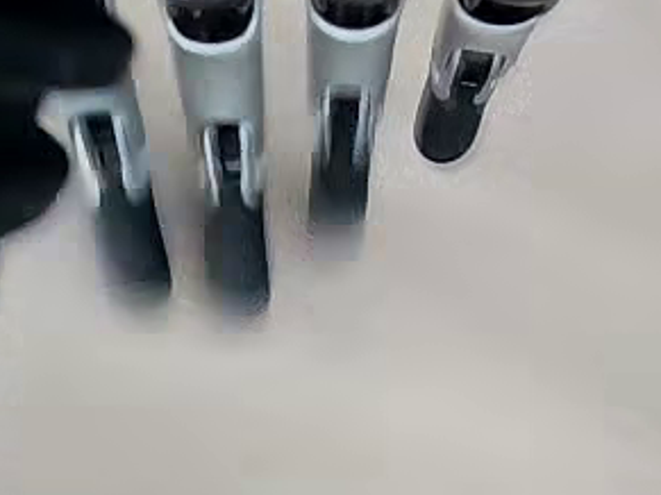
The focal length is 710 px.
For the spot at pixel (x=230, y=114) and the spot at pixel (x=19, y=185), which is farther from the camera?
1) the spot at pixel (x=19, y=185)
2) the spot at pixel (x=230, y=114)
2

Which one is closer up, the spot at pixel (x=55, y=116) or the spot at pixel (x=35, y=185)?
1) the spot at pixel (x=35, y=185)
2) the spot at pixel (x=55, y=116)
1

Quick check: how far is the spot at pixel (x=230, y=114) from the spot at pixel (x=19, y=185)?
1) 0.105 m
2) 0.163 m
1

